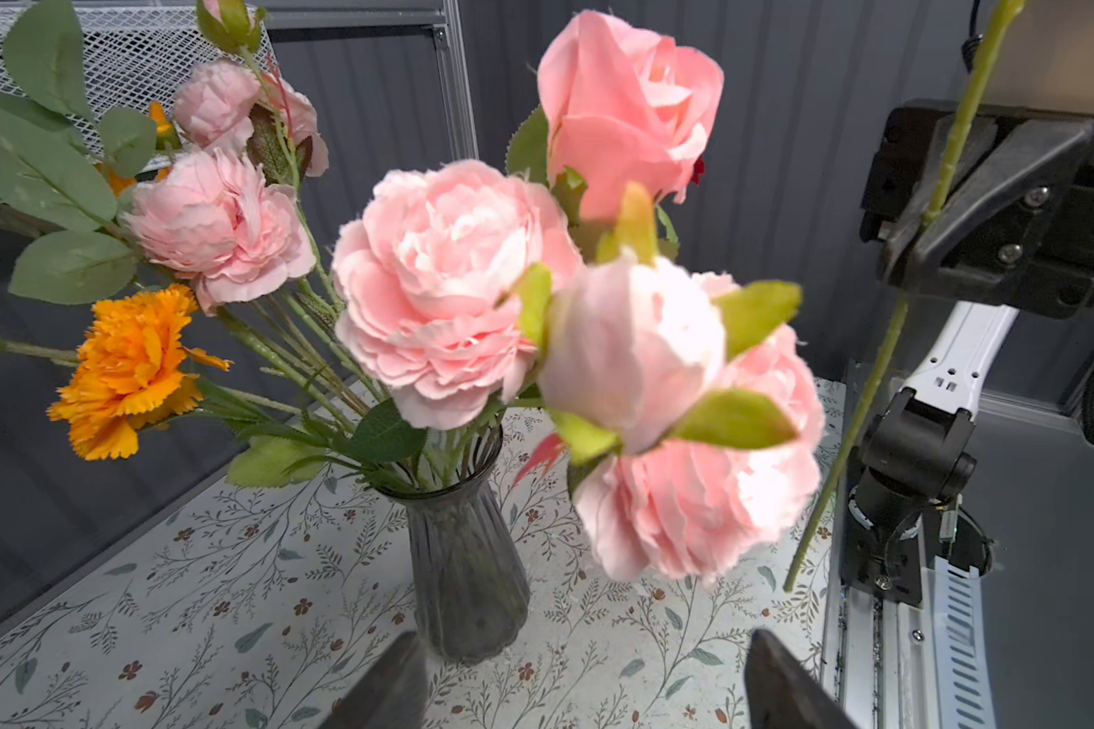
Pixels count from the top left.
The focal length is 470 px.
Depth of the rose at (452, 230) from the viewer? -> 12.1 centimetres.
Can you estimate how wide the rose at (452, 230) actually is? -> 5.2 centimetres.
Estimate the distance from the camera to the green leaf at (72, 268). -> 21.2 centimetres.
